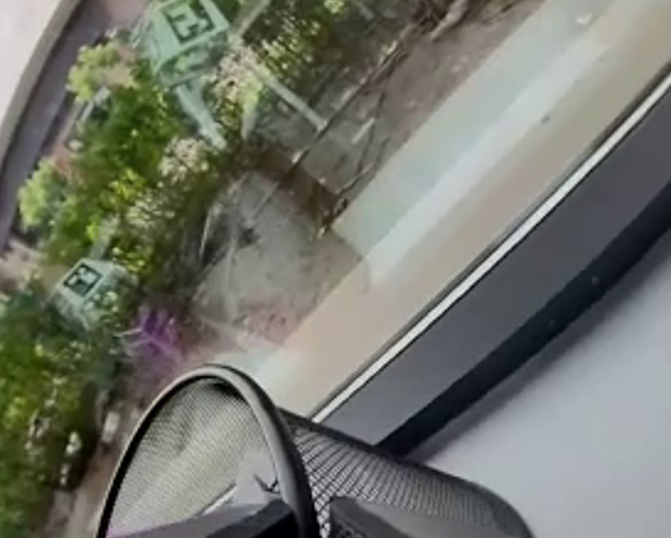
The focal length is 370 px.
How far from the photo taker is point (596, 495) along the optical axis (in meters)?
0.224

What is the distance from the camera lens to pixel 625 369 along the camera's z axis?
0.255 meters

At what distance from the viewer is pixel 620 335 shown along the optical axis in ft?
0.885

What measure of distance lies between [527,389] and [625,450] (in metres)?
0.097

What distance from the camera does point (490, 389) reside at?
0.323m

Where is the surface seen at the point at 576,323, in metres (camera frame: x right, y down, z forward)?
(0.213, 0.042, 0.300)

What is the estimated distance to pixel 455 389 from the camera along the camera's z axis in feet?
1.030

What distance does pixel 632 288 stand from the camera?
0.911ft

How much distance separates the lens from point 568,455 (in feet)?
0.834

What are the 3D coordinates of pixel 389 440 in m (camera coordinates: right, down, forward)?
(0.056, 0.168, 0.340)

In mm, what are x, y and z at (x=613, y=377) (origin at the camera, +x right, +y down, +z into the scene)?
(228, 80, 260)

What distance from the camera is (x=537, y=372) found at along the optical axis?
30.5 cm

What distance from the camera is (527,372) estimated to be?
0.310 metres
